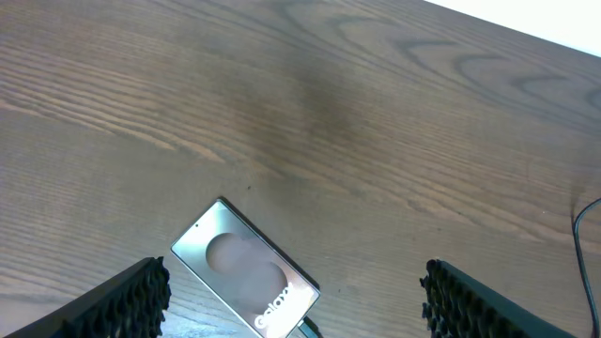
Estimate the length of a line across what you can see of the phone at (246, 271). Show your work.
Physical size ≈ 8.4 cm
Edges: (220, 300), (273, 244)
Size in pixels = √((273 - 220)² + (300 - 244)²) = 77 px
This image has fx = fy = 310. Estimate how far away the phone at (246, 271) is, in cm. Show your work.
Depth = focal length × physical size / size in pixels = 310 × 8.4 / 77 = 33.8 cm
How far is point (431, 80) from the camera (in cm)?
46.2
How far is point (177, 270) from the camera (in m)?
0.34
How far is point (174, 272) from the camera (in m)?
0.34
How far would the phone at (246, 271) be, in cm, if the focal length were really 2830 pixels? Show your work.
Depth = focal length × physical size / size in pixels = 2830 × 8.4 / 77 = 308.7 cm
